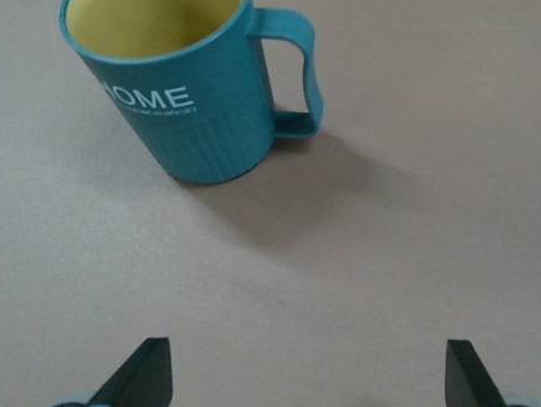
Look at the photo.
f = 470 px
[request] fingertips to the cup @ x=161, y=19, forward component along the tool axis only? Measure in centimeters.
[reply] 9.7 centimeters.
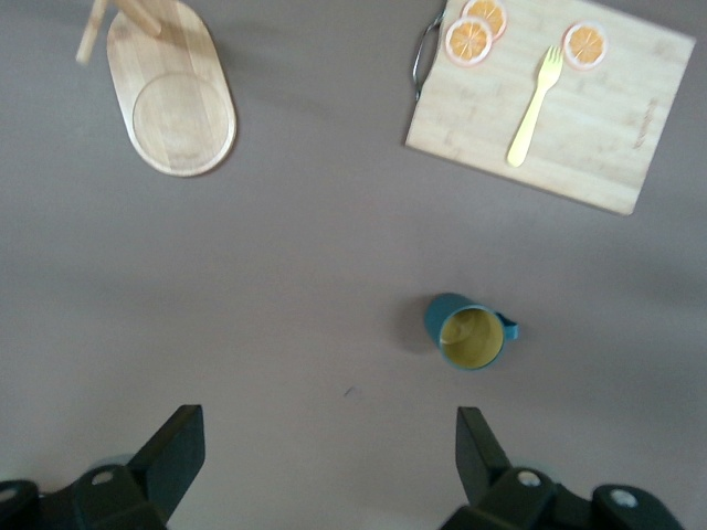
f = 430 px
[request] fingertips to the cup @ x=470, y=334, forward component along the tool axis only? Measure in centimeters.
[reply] 41.2 centimeters.
